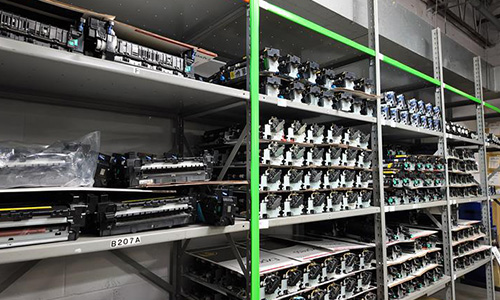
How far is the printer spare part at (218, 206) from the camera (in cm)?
106.6
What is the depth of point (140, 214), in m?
0.946
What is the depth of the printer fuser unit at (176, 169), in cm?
104.5
